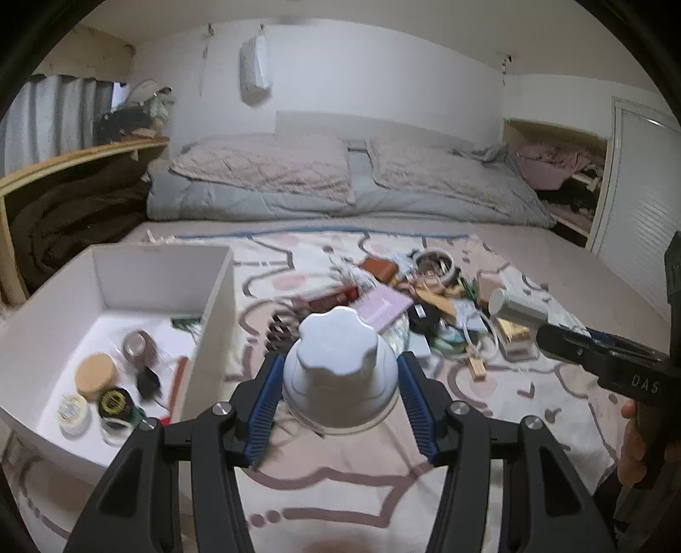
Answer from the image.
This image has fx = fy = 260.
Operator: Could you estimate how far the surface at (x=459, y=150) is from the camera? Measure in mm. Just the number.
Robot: 1232
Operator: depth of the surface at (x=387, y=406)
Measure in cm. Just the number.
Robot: 10.3
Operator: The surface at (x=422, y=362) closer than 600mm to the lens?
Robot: yes
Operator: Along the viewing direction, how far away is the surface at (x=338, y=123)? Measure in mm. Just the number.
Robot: 1124
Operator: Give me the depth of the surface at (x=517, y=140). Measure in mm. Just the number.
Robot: 1234
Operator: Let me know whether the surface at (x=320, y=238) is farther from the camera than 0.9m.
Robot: no
